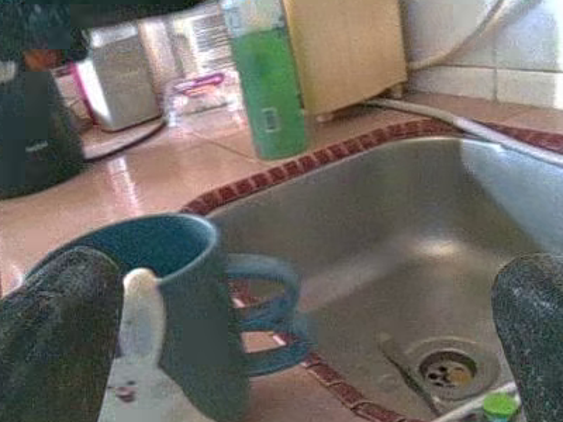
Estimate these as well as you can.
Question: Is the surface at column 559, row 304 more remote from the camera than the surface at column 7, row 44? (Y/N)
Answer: N

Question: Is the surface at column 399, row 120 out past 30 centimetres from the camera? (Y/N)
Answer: Y

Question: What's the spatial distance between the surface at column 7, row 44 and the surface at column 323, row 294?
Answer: 43.9 centimetres

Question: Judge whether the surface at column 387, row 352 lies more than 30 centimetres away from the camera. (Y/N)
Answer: Y

